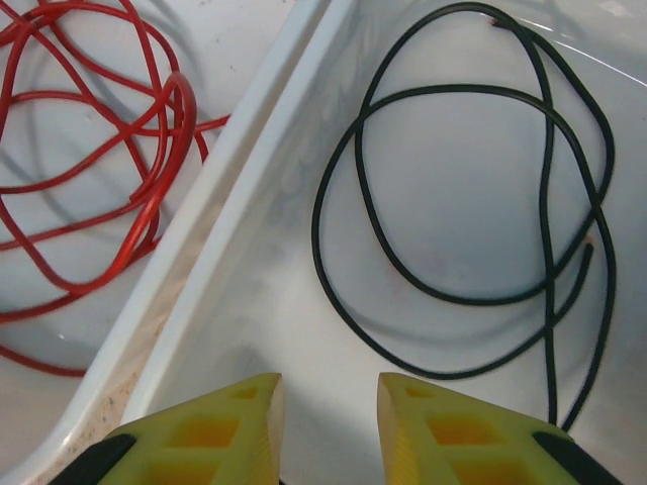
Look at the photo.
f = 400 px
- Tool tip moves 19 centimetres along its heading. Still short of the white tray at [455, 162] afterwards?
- nope
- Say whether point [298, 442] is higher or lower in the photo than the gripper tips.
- lower
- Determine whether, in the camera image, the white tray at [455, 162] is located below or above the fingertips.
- above
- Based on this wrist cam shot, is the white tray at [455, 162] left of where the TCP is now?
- nope
